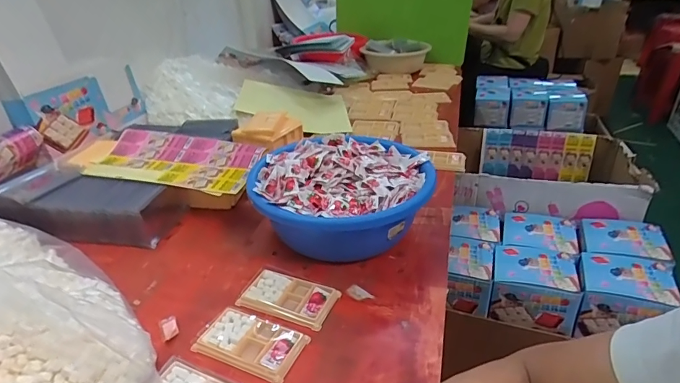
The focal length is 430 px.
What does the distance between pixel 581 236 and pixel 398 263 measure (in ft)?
1.937

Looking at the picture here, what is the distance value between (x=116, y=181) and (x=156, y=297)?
0.310 metres

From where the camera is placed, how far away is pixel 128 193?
824mm

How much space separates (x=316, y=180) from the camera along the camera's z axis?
0.732 m

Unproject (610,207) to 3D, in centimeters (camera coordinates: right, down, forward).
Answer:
(68.2, 4.0, 108.6)

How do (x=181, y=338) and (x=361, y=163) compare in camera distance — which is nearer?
(x=181, y=338)

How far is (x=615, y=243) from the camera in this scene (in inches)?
39.75

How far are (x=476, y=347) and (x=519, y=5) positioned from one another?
1.930m

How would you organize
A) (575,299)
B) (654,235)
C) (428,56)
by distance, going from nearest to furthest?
(575,299) → (654,235) → (428,56)

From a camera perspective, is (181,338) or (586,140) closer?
(181,338)

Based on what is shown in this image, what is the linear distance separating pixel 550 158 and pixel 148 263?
4.082 feet

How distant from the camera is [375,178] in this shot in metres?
0.737

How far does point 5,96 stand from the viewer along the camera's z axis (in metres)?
0.878

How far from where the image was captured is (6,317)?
1.657ft

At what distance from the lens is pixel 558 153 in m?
1.394

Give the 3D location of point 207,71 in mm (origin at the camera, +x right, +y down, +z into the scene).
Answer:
(-427, -387, 1390)

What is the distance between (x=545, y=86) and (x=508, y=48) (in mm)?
298

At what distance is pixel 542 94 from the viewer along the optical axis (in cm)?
196.5

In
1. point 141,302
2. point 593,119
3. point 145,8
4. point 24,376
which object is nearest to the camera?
point 24,376

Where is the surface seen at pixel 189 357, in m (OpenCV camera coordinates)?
(-0.199, 0.218, 0.567)

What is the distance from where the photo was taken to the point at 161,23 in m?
1.295

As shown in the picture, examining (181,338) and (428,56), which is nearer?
(181,338)

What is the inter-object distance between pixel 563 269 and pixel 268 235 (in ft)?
2.108
